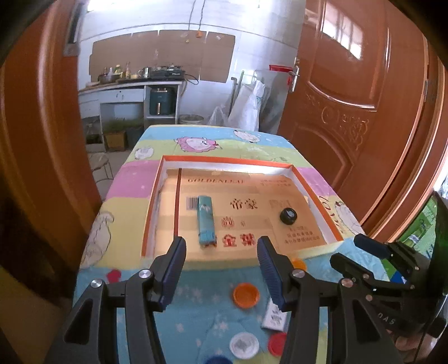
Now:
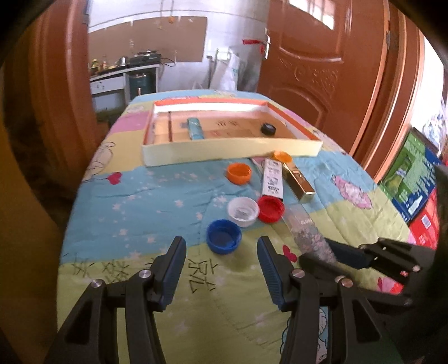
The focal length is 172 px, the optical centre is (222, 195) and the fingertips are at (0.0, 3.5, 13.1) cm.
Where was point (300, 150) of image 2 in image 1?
[318, 253]
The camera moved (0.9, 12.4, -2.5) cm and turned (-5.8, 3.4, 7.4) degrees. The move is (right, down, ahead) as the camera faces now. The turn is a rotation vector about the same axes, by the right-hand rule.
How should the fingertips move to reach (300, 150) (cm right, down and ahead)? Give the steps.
Same point in image 1: (318, 253)
Lens distortion: too large to triangulate
Estimated depth ≈ 26.7 cm
Right of the camera ≈ 13.4 cm
Down from the camera ≈ -7.8 cm
Offset = (right, down, depth) − fingertips = (13.4, -7.8, 26.7) − (0.0, 3.5, 13.1) = (13.4, -11.3, 13.6) cm
If I closed now, would that point be between the fingertips? no
